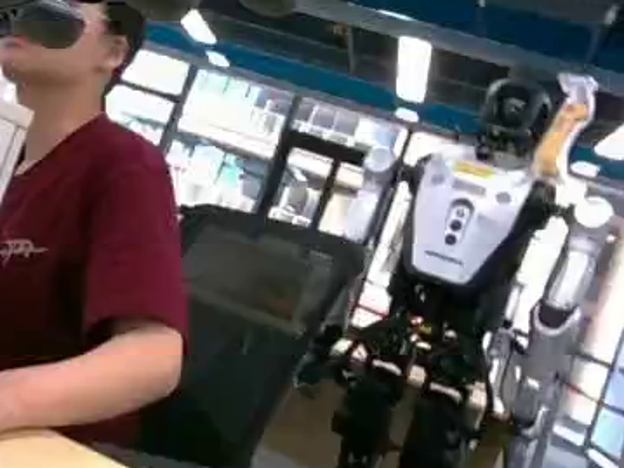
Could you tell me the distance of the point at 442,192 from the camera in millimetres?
1974

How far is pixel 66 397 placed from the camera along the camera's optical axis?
602 mm

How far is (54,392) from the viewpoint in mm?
590

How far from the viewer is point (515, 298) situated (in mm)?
2011

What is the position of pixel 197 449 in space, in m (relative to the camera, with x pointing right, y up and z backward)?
(-0.145, -0.267, -0.930)

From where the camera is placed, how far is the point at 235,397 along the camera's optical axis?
0.96 metres

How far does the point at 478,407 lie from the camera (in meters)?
1.97

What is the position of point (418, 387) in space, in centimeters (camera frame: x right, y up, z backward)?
(25.6, -38.4, -198.7)

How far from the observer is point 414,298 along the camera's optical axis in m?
2.06

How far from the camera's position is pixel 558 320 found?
187.6 cm

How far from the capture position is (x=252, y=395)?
0.95 metres
